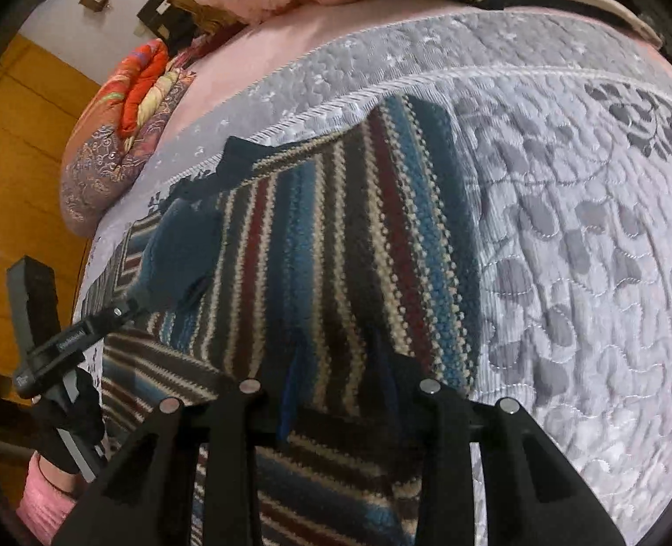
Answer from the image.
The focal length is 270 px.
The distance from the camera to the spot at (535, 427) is 2.1 in.
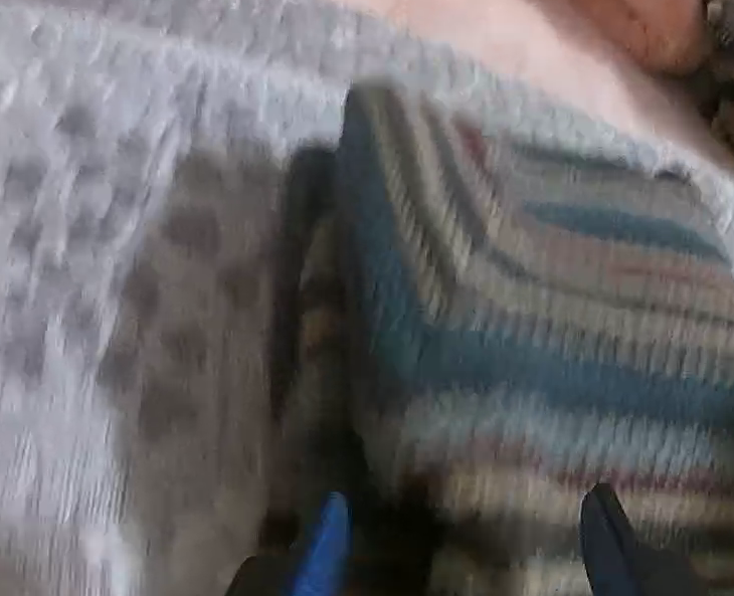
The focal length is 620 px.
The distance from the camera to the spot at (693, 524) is 8.1 in.
